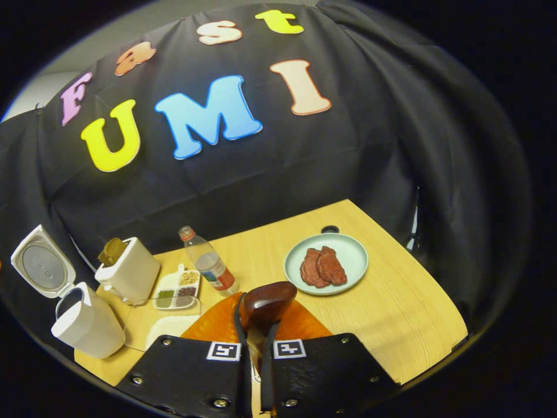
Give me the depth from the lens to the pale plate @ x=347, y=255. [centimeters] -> 41.0
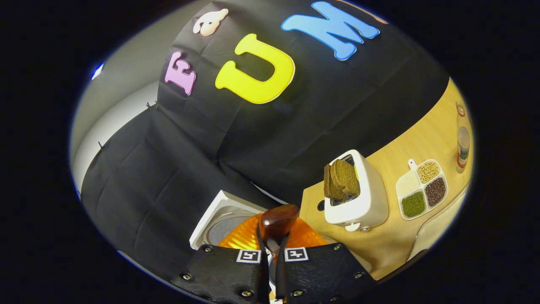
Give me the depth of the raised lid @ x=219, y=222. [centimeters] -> 26.3
